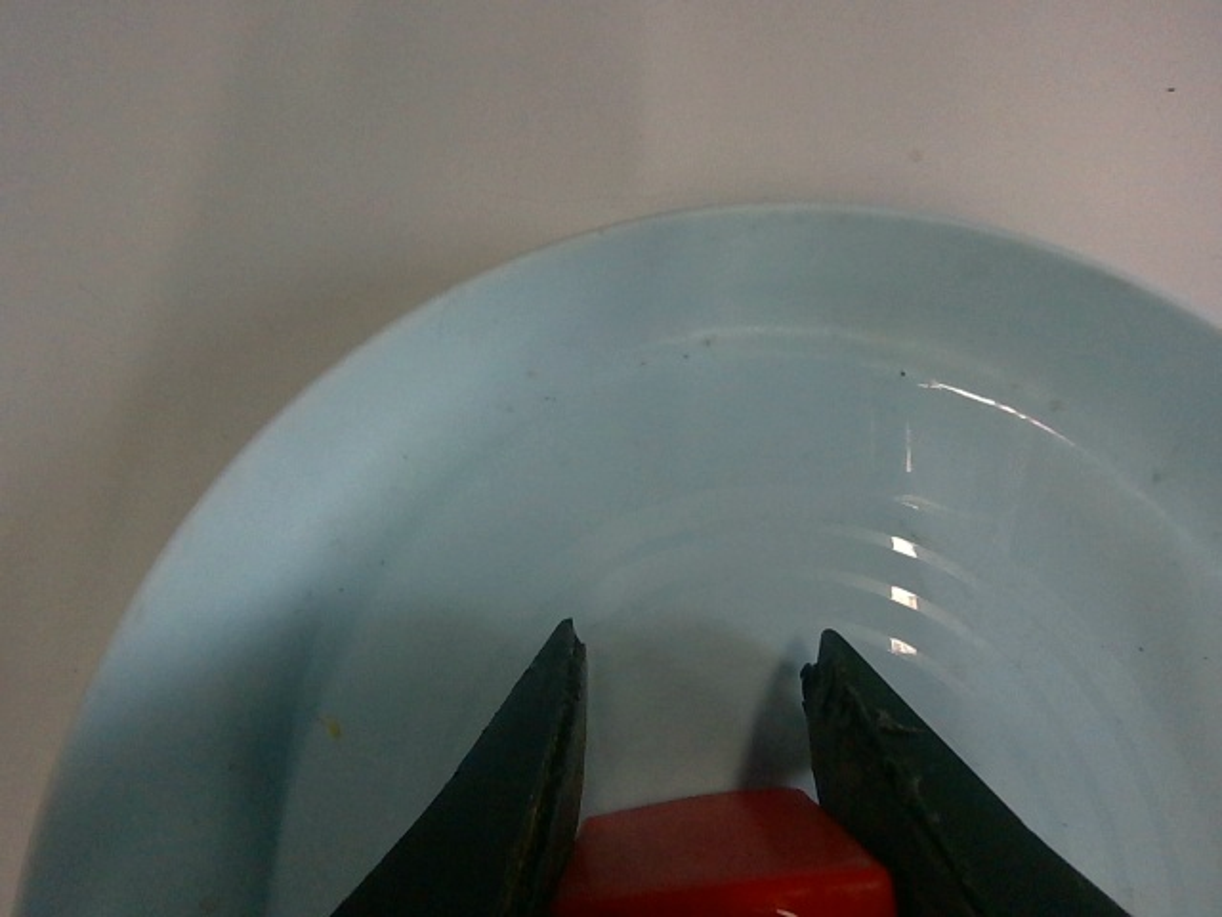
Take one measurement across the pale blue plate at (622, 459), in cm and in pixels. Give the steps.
True size ≈ 7.8 cm
Opposite edges: (622, 228), (622, 805)
Size in the image = 805 − 228 = 577 px
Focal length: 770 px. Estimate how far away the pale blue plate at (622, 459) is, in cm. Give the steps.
Depth = focal length × true size / size in the image = 770 × 7.8 / 577 = 10.4 cm
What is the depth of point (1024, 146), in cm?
13.1
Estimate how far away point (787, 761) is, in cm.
10.2
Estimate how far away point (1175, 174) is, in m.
0.129
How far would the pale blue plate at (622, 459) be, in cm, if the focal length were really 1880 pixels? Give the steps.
Depth = focal length × true size / size in the image = 1880 × 7.8 / 577 = 25.4 cm
